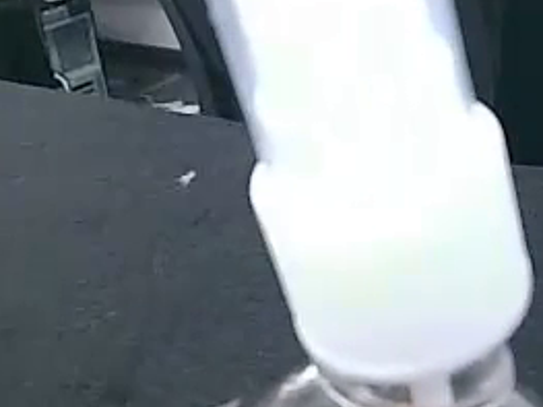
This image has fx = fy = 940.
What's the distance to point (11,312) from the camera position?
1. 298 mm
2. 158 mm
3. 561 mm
1
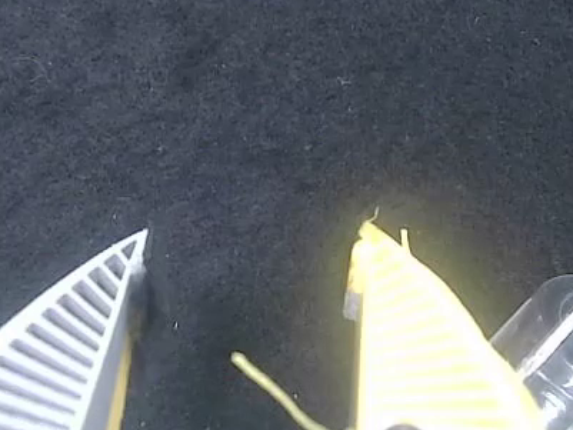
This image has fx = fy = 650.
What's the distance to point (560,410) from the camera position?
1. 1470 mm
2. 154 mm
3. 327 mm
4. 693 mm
2
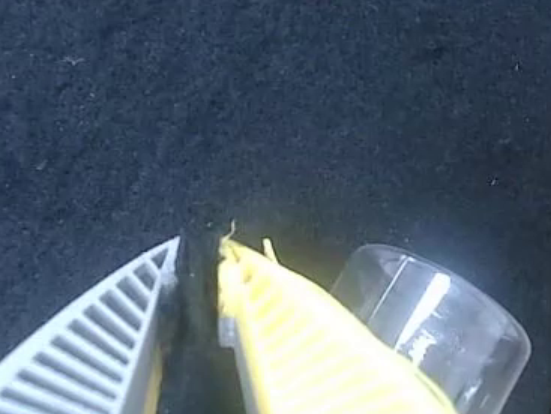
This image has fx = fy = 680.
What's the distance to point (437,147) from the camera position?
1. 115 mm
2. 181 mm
2
